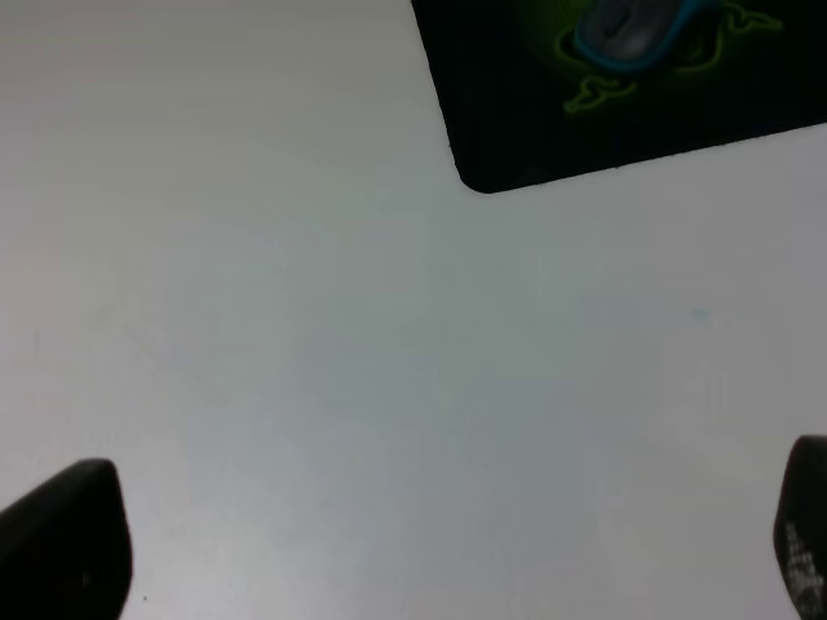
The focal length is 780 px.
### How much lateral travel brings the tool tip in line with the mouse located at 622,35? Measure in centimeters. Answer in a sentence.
Measured left/right from the fingertips, the mouse located at 622,35 sits 12.1 cm right.

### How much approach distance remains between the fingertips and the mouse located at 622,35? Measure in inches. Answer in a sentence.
The mouse located at 622,35 lies ahead of the gripper tips, along the gripper axis, by 15.9 in.

